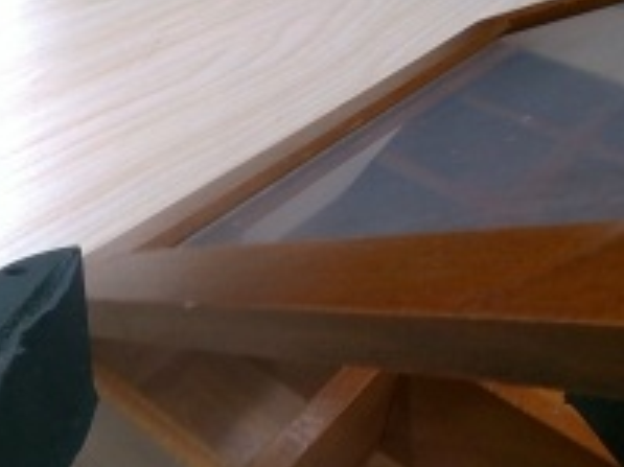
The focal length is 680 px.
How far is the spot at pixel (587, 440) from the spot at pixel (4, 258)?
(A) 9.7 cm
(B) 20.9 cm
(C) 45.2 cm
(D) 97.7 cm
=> B
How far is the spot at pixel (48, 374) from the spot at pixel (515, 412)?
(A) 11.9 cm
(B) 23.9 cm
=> A
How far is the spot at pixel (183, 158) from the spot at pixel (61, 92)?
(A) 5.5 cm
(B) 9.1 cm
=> B
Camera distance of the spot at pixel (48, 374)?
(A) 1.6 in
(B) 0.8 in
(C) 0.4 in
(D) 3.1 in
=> D
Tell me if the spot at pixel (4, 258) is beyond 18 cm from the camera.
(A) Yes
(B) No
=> A
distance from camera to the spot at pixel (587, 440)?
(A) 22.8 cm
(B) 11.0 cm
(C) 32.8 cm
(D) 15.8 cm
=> D
